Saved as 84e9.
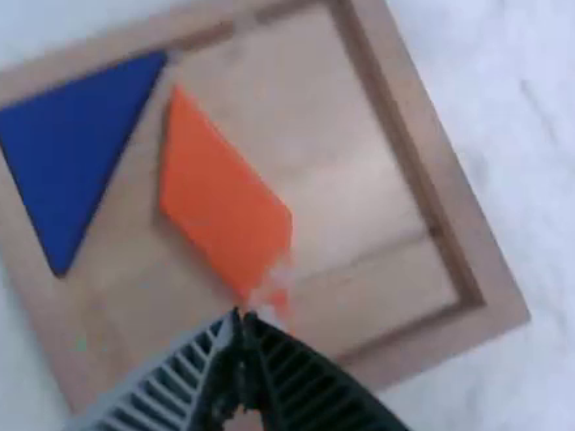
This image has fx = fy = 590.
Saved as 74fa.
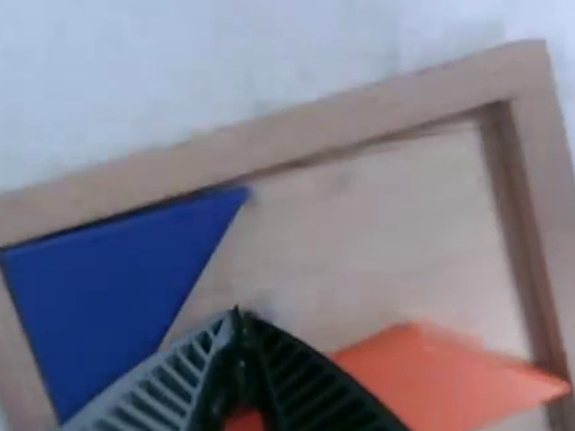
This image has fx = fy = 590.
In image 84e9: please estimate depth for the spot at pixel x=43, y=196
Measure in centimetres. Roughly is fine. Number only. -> 14
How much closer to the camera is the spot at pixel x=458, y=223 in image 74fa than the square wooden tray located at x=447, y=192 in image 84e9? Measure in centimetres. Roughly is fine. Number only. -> 4
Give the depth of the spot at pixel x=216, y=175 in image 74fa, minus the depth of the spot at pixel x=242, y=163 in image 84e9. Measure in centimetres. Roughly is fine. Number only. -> -4
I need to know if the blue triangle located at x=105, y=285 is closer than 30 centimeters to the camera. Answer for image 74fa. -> Yes
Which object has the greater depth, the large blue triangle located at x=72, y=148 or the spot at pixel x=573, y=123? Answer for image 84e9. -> spot at pixel x=573, y=123
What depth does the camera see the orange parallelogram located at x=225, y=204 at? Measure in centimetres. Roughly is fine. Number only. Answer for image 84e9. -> 15
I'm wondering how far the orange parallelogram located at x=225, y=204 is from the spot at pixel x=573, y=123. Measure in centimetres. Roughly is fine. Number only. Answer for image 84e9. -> 9
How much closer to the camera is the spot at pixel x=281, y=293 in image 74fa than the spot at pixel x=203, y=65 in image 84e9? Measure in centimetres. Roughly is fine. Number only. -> 3
